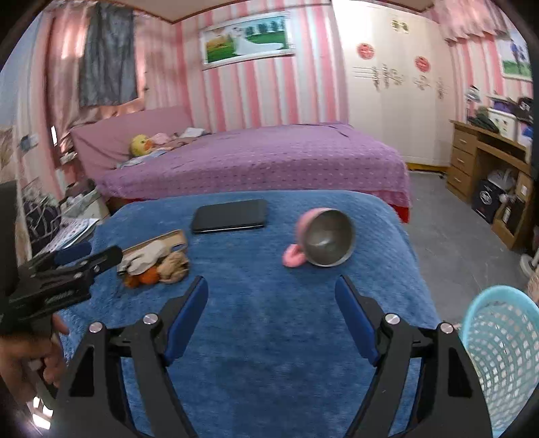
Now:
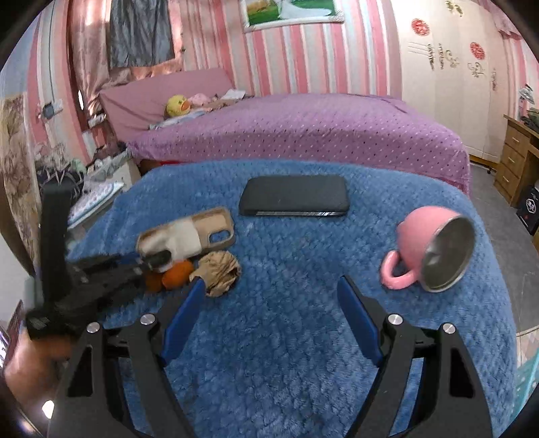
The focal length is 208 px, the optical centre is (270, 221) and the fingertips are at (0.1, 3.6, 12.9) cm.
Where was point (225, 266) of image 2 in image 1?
[179, 260]
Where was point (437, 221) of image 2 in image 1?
[310, 216]
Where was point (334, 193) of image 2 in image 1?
[256, 211]
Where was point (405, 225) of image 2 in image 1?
[299, 225]
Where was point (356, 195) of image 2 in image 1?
[274, 212]
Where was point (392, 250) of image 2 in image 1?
[294, 244]
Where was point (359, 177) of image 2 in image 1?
[278, 199]
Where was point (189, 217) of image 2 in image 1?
[156, 237]
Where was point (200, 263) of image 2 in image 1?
[164, 260]
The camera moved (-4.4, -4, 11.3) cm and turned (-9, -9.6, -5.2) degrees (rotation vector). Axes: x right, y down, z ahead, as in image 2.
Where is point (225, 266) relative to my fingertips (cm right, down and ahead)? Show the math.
Match in image 1: (179, 260)
Lens distortion: small
Without the rotation = (179, 260) rotated by (9, 9.6, 5.2) degrees = (217, 219)
Parallax in y = 219 - 266 = -47 px
Pixels from centre = 219 - 221 = -2 px
Depth = (focal length * move down - pixels from centre * move ahead) / parallax = (208 * (-4) - (-2) * 11.3) / (-47) = (-832 - (-22.6)) / (-47) = -809.4 / (-47) = 17.2 cm
Right of the camera = (x - centre x) * depth / focal length = (225 - 270) * 17.2 / 208 = -3.7 cm
Down from the camera = (y - centre y) * depth / focal length = (266 - 221) * 17.2 / 208 = 3.7 cm
Offset = (right, down, depth) - fingertips = (-3.7, 3.7, 17.2) - (0.1, 3.6, 12.9) = (-3.8, 0.1, 4.3) cm
Would the fingertips close on that exact spot? no
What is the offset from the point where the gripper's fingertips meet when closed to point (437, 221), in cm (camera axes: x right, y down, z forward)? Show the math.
Match in image 1: (310, 216)
Lens distortion: too large to triangulate
Depth by eye ~ 13.6 cm
Right of the camera ~ 14.3 cm
Down from the camera ~ 0.0 cm
Offset = (right, down, depth) - fingertips = (14.3, 0.0, 13.6) - (0.1, 3.6, 12.9) = (14.2, -3.6, 0.7) cm
Would the fingertips close on that exact spot? no
